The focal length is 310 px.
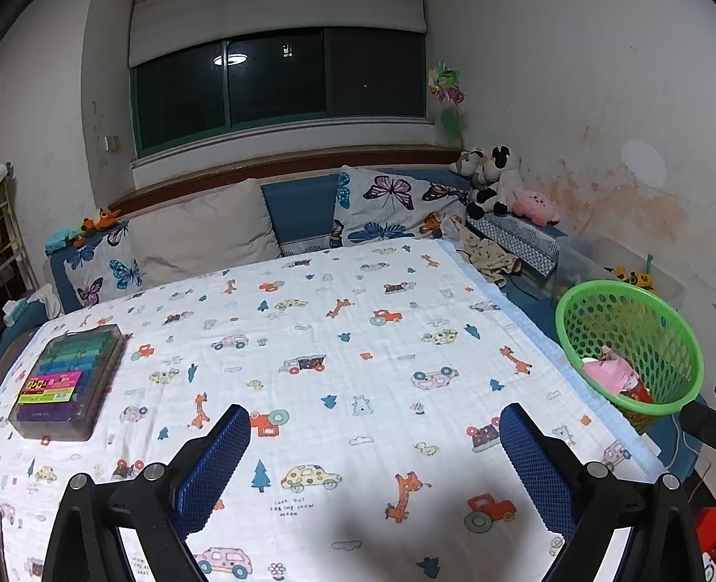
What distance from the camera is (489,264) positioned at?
1121mm

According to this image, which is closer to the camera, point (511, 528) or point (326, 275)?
point (511, 528)

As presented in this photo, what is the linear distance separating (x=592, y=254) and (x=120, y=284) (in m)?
1.892

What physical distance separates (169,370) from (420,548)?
0.365m

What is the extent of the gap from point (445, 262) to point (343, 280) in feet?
0.659

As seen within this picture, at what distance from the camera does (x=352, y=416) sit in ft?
0.934

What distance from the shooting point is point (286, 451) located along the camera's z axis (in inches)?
9.93

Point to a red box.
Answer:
(715, 546)

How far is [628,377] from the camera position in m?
0.269

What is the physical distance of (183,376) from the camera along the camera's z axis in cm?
34.1

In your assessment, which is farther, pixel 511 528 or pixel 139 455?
pixel 139 455

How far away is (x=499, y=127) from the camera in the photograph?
4.363 ft

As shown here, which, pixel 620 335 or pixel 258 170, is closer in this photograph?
pixel 620 335

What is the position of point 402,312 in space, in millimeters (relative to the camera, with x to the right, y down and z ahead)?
(63, 31, 435)

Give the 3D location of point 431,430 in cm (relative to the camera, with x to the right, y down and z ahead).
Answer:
(6.9, 13.0, 26.3)

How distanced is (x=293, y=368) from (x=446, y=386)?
6.92 inches

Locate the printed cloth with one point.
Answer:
(323,360)

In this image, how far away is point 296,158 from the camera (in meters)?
1.461

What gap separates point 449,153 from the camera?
5.363 ft
